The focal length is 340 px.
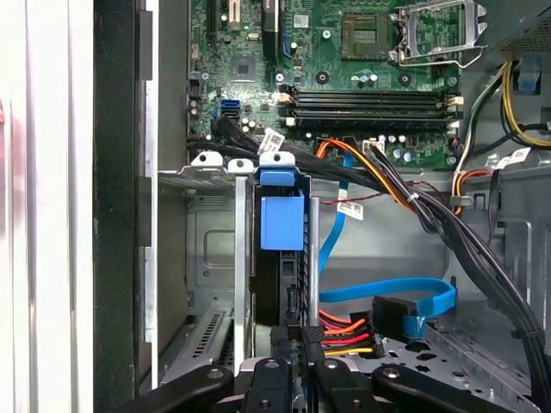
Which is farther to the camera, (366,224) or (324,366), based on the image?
(366,224)

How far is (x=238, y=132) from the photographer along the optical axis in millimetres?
250

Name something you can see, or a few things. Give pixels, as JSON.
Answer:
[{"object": "blue flat cable", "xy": [386, 285]}]

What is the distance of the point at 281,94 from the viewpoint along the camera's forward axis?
295 mm

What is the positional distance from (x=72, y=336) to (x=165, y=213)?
0.19m

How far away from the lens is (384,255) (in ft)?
1.08

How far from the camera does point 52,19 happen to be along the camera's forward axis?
324 millimetres

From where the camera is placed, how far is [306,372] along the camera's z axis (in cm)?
12.9

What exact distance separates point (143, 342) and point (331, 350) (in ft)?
0.30

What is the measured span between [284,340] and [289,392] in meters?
0.05

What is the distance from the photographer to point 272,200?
168 millimetres

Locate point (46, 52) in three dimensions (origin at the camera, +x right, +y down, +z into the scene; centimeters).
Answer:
(-21.8, -15.1, 32.5)

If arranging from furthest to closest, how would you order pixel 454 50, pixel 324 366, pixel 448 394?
pixel 454 50
pixel 324 366
pixel 448 394

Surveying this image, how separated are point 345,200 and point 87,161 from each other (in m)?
0.25

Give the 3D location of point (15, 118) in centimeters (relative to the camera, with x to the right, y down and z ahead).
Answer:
(-24.8, -8.9, 32.5)

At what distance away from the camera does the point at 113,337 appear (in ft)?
0.50

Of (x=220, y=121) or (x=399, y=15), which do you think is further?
(x=399, y=15)

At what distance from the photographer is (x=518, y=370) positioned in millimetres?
234
